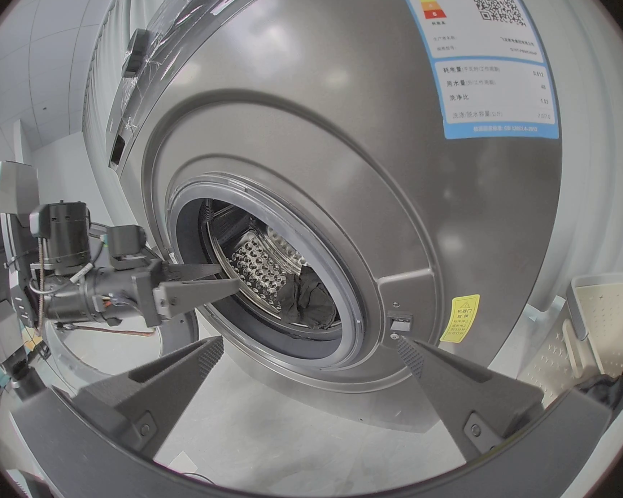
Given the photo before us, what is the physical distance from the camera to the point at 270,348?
33.1 centimetres

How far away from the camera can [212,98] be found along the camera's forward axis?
105 millimetres

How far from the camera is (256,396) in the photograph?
52.7 centimetres

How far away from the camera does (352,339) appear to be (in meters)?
0.191

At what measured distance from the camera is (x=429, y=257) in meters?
0.107

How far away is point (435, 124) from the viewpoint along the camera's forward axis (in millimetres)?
67

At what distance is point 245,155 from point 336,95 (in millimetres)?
81

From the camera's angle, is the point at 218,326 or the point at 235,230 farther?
the point at 235,230

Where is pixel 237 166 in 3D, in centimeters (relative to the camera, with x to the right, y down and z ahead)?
(-6.0, -6.7, 13.8)

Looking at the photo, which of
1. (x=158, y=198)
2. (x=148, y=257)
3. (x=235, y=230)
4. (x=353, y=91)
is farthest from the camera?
(x=235, y=230)

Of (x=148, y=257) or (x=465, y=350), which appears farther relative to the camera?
(x=148, y=257)

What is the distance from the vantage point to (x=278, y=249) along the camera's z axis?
0.585 m

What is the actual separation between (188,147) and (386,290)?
224 millimetres

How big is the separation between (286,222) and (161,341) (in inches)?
16.77

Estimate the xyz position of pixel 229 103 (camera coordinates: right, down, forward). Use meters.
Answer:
(-0.058, -0.103, 0.104)

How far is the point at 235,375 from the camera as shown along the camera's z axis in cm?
61.1

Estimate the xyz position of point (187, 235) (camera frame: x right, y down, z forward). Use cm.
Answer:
(-20.3, -2.1, 27.0)

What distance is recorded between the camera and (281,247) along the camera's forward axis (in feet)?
1.936

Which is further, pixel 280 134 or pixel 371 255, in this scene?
pixel 371 255

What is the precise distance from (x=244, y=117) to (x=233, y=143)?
0.95 inches

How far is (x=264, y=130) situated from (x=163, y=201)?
0.223 m

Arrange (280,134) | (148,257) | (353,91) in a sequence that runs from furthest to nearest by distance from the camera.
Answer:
(148,257) → (280,134) → (353,91)

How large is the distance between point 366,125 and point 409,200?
4.6cm
